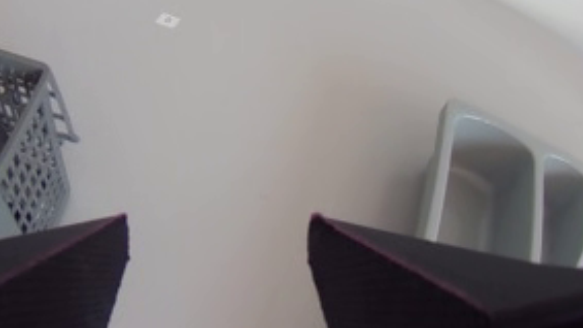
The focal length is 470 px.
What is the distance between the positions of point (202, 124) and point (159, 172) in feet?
0.172

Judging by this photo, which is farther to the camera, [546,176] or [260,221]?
[546,176]

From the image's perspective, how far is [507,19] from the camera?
0.547 metres

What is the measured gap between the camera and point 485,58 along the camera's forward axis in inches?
18.95

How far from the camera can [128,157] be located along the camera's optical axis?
1.023 ft

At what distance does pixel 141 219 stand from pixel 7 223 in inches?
4.58

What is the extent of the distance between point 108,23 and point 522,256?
0.380 metres

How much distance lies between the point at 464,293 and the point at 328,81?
349 mm

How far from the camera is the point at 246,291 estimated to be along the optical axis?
284 millimetres

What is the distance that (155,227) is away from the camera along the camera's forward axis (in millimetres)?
291

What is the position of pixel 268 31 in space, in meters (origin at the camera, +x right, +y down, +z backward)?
(-0.019, -0.120, -0.416)

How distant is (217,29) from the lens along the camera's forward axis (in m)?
0.402

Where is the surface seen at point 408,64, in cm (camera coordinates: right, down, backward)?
(11.6, -9.3, -43.9)

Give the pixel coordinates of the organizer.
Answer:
[542, 199]

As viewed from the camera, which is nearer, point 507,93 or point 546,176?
point 546,176

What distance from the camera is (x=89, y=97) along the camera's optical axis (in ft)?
1.081

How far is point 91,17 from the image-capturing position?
375 millimetres

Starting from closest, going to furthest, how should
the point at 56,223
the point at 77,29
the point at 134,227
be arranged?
the point at 56,223, the point at 134,227, the point at 77,29
